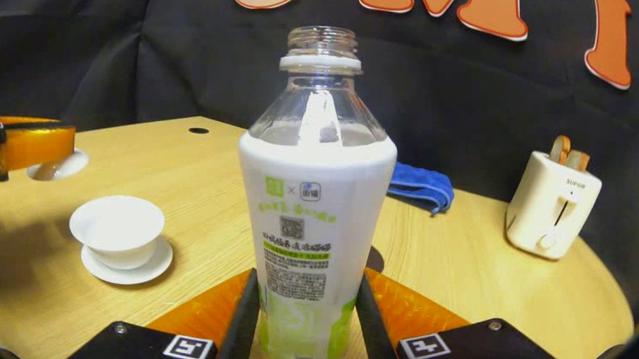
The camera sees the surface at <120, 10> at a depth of fifty-one centimetres.
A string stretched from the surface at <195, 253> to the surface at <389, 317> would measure twenty-two centimetres.
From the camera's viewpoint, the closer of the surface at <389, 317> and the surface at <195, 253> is the surface at <389, 317>.
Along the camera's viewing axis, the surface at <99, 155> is forty centimetres out.
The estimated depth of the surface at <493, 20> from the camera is thirty-three centimetres.
